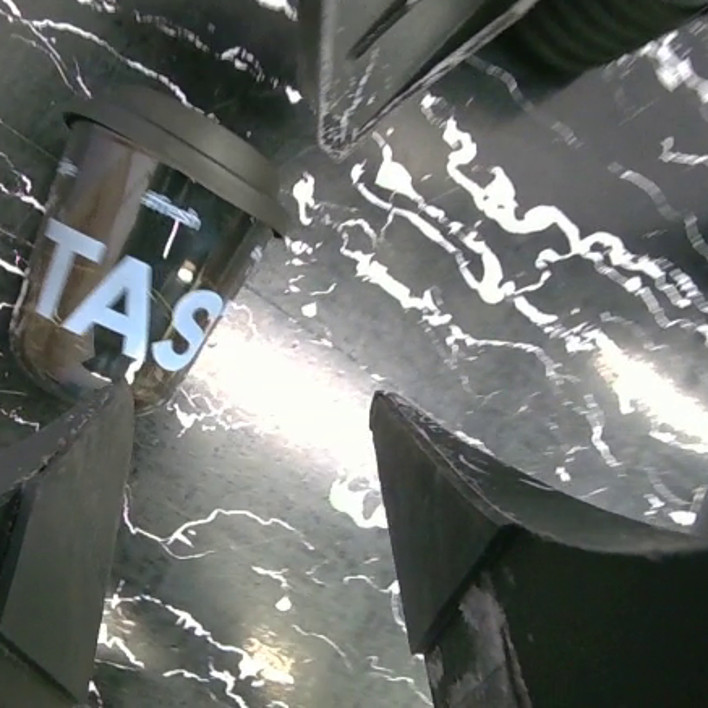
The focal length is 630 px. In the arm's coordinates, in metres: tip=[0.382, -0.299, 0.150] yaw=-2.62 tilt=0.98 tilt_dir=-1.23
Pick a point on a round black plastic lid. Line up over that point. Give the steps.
Round black plastic lid: at (200, 148)
Going straight down, the gripper lands at: (177, 395)
Error right in the picture: about -0.007 m (measured in the arm's xy plane; from this camera angle, the point appears right of the landing spot)
Error up in the picture: about 0.079 m
Picture right, in the arm's axes = (cos(yaw), sin(yaw)) = (cos(-2.62), sin(-2.62)) = (-0.867, -0.498)
Picture up, in the arm's axes = (-sin(yaw), cos(yaw)) = (0.498, -0.867)
Move = error right * picture right + error up * picture up = -0.007 * (-0.867, -0.498) + 0.079 * (0.498, -0.867) = (0.045, -0.065) m
Target = tip + move = (0.382, -0.299) + (0.045, -0.065) = (0.427, -0.364) m
Length of the move = sqrt(0.045^2 + (-0.065)^2) = 0.079 m
Lined up before the move (within 0.02 m)? 0.079 >= 0.02, so no
